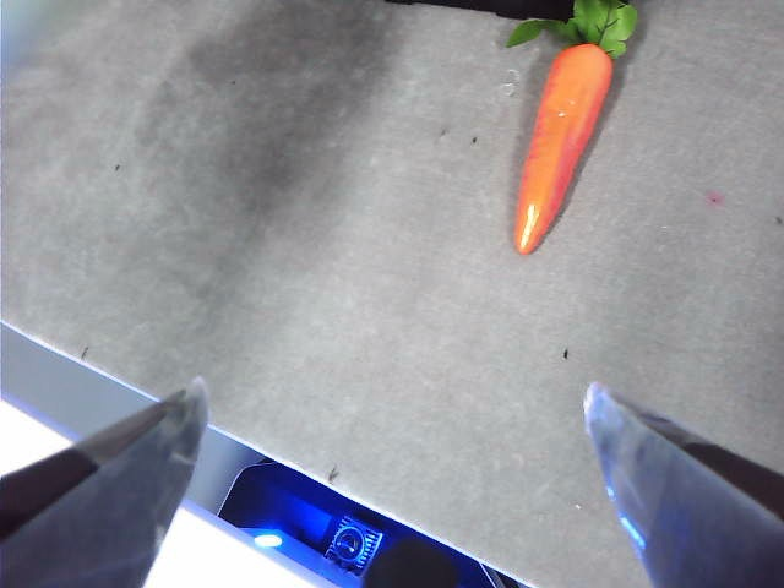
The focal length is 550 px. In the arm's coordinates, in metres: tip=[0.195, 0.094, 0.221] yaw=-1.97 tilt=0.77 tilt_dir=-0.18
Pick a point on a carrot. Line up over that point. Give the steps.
Carrot: at (557, 140)
Where the gripper would land: (472, 466)
Offset right in the picture: about 0.064 m
Offset up in the picture: about 0.191 m
Picture right, in the arm's axes = (cos(yaw), sin(yaw)) = (cos(-1.97), sin(-1.97)) = (-0.389, -0.921)
Picture up, in the arm's axes = (-sin(yaw), cos(yaw)) = (0.921, -0.389)
Move = offset right * picture right + offset up * picture up = 0.064 * (-0.389, -0.921) + 0.191 * (0.921, -0.389) = (0.151, -0.133) m
Target = tip + move = (0.195, 0.094) + (0.151, -0.133) = (0.346, -0.039) m
Length of the move = sqrt(0.151^2 + (-0.133)^2) = 0.201 m
Lined up already (within 0.02 m)? 0.201 >= 0.02, so no
